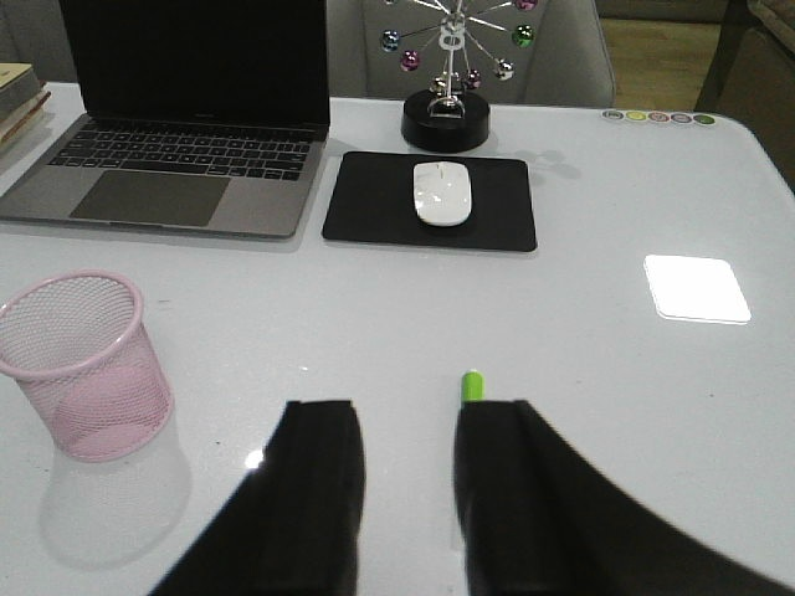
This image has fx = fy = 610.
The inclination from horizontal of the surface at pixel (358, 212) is 0 deg.
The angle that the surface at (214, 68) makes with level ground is 82 deg.
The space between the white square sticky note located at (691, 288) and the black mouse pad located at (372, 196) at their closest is 9.9 centimetres.
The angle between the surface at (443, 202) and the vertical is 79 deg.
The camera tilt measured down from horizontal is 45 deg.
